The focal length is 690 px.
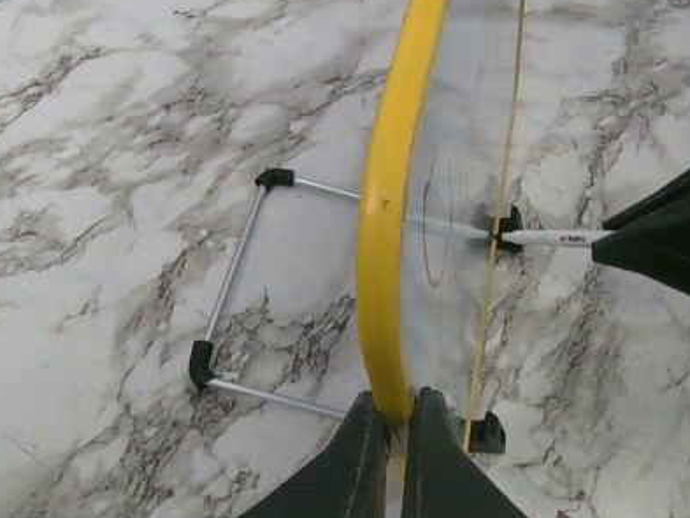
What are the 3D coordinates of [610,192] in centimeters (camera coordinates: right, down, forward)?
(19.1, -4.9, 48.2)

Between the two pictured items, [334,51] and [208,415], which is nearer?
[208,415]

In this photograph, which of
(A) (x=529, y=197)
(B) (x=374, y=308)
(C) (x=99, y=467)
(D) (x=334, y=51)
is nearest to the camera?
(B) (x=374, y=308)

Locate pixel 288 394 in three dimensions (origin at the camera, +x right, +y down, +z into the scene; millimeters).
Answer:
(-30, 73, 373)

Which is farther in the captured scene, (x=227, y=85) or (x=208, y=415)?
(x=227, y=85)

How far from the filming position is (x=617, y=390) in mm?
396

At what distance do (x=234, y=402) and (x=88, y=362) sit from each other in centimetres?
7.8

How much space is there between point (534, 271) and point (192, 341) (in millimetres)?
215

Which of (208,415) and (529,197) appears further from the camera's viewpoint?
(529,197)

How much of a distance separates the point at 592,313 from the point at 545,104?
0.598ft

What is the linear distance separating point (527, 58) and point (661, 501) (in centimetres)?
35.4

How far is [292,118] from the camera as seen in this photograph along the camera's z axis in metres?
0.484

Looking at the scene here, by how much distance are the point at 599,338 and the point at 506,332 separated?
0.062 metres

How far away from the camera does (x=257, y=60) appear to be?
51.0 cm

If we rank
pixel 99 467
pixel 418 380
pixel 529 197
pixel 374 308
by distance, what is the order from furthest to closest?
1. pixel 529 197
2. pixel 99 467
3. pixel 418 380
4. pixel 374 308

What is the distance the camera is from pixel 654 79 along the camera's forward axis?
0.557 meters

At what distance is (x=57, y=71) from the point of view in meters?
0.482

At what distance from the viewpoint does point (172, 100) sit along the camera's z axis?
480 millimetres

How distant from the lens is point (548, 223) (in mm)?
460

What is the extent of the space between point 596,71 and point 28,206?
1.392ft

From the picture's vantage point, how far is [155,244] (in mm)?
417

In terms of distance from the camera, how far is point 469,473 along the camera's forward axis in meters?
0.094

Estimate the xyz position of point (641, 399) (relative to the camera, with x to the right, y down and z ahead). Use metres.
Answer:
(0.180, 0.085, 0.394)
